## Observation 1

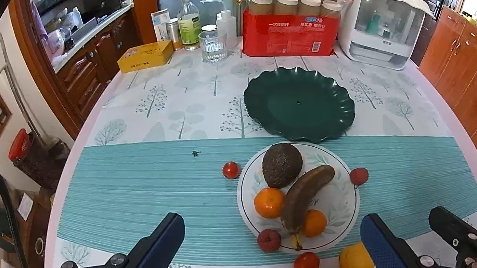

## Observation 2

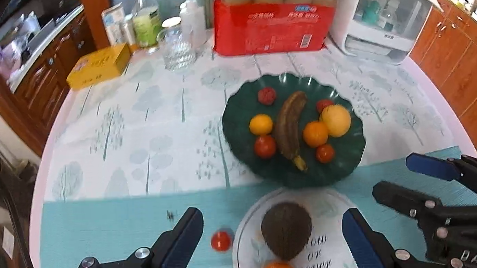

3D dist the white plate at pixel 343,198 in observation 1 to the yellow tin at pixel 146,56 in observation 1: 66.5cm
